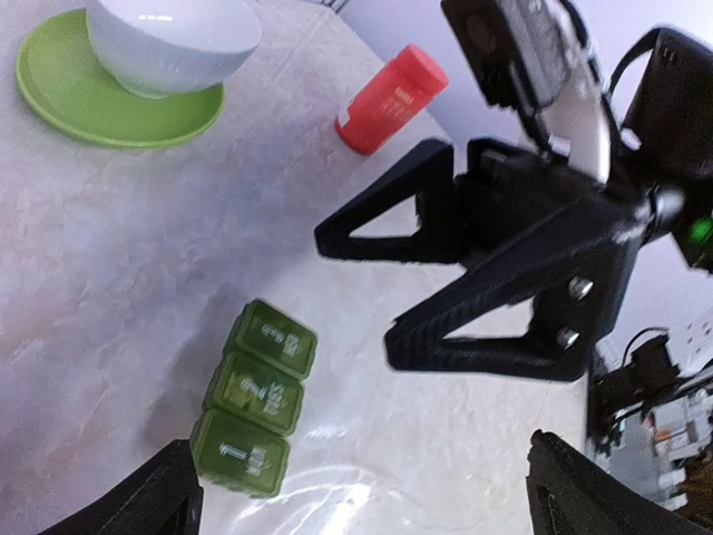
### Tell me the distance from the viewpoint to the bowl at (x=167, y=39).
Around 0.162 metres

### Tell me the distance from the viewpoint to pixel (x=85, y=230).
Around 0.163 metres

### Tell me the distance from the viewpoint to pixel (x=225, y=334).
Around 0.192 metres

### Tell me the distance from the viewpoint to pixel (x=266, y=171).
Around 0.271 metres

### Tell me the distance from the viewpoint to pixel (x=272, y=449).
Around 0.152 metres

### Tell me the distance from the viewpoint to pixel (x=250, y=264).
Around 0.224 metres

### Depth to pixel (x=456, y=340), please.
Around 0.120 metres

